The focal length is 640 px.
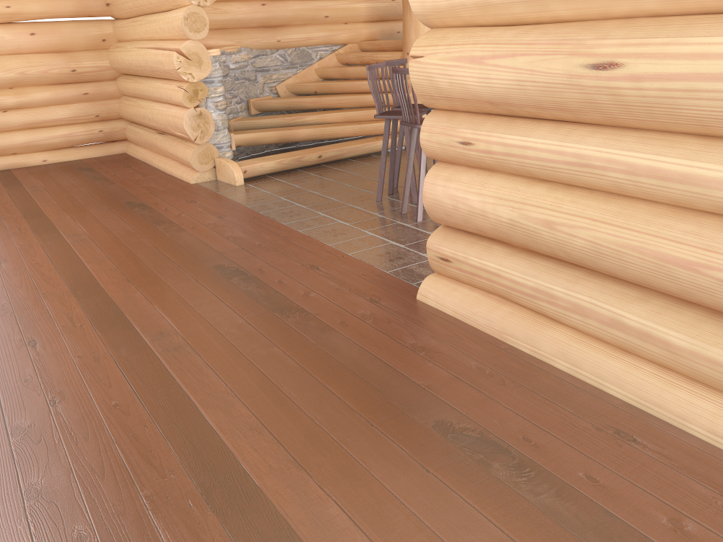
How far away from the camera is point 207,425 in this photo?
2.91 m

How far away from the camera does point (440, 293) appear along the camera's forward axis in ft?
13.0

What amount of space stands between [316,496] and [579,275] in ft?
5.52

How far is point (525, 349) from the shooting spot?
11.1 feet

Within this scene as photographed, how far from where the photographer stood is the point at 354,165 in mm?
8232

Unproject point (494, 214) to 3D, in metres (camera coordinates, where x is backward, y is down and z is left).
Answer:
(-3.42, -0.30, -0.71)

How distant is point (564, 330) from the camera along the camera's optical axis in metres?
3.26

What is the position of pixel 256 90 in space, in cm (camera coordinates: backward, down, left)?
(-916, -258, 151)

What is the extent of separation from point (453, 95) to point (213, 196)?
4.14 metres

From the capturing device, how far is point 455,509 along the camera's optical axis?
2.33 metres

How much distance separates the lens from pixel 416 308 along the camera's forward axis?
3.99 m

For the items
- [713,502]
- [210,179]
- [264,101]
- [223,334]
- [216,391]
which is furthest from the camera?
[264,101]

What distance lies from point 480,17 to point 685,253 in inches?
65.0

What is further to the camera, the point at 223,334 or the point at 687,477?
the point at 223,334

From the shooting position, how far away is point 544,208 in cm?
314

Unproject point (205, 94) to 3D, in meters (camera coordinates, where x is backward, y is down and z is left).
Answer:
(-7.48, -2.07, 1.83)

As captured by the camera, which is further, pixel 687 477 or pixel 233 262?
pixel 233 262

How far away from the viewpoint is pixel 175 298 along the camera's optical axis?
4.36 m

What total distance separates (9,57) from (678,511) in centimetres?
980

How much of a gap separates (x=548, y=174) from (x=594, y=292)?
617 mm

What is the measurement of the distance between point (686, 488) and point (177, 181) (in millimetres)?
6811

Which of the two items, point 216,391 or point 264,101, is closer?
point 216,391

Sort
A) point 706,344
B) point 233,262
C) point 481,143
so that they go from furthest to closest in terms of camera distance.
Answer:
point 233,262, point 481,143, point 706,344
